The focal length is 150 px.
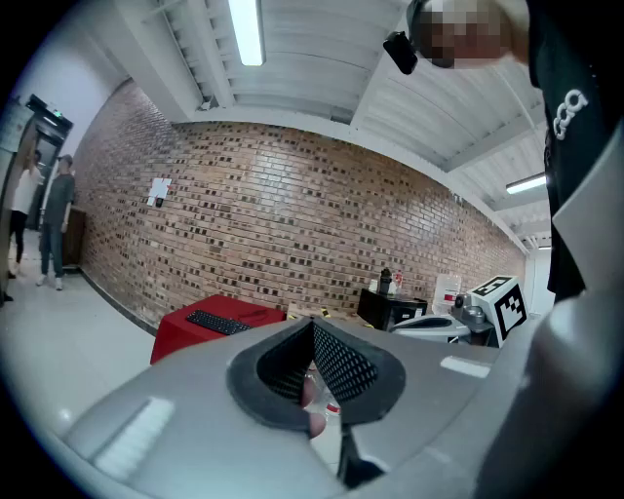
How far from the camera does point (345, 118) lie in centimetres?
142.2

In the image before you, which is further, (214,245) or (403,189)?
(403,189)

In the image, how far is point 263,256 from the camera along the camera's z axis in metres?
1.181

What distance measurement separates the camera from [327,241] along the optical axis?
1.252 meters

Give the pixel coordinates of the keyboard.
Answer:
(219, 323)

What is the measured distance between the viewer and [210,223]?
1.141m

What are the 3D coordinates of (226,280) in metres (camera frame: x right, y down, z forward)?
(-0.711, 0.292, 1.132)

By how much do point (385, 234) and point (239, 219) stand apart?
1338mm

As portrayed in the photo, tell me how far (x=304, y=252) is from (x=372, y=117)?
1739mm

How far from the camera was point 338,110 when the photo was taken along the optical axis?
134.7 centimetres

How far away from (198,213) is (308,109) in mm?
1685

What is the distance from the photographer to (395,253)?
1.324m

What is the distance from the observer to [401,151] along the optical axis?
142.5 cm

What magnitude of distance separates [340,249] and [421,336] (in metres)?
1.134

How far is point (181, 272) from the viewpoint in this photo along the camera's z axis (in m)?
1.080

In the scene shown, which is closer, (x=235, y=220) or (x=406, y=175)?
(x=235, y=220)

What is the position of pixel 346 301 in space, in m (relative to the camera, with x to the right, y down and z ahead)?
(0.317, 0.496, 1.239)
